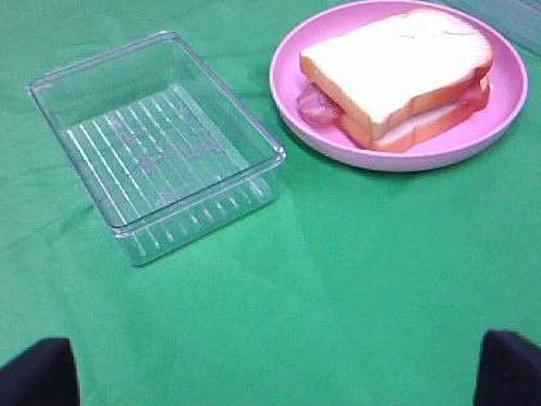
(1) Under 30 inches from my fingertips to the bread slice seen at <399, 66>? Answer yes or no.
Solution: yes
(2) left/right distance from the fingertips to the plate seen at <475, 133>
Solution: right 6.6 inches
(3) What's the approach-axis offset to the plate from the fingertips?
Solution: 15.3 inches
